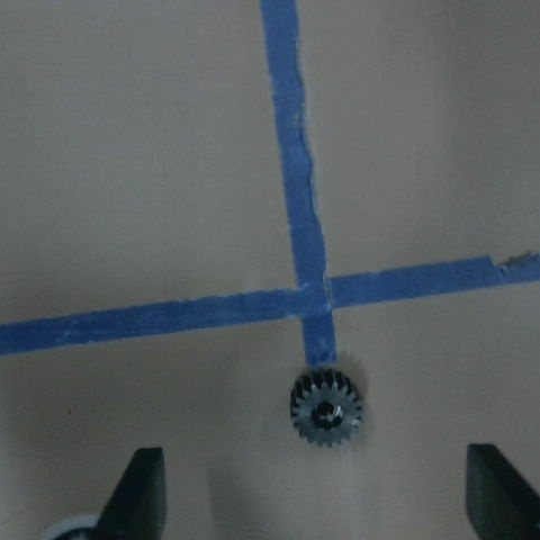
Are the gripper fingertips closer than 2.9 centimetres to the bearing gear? Yep
